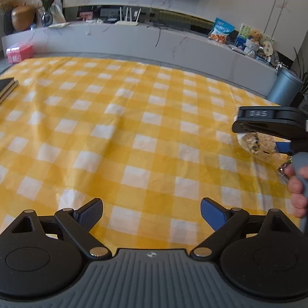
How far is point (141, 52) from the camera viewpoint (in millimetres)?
1400

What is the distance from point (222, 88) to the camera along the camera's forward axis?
0.405m

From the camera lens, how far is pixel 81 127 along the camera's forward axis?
0.809 ft

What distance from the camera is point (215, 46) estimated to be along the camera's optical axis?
1241mm

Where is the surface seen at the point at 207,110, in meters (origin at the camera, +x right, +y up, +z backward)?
(0.103, 0.084, -0.325)

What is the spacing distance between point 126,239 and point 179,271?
128 millimetres

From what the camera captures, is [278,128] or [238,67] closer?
[278,128]

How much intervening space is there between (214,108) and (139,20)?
157.6 cm

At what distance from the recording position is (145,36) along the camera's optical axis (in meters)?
1.279

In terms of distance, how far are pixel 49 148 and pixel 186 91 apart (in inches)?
11.16

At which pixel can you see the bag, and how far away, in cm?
(256, 144), 21.7 cm

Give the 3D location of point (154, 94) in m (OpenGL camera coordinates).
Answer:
(0.002, 0.116, -0.329)

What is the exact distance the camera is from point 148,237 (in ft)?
0.547

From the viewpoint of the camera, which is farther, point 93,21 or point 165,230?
point 93,21

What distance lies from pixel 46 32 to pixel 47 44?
0.149 meters

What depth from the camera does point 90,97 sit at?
0.297m

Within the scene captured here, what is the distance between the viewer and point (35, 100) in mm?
274
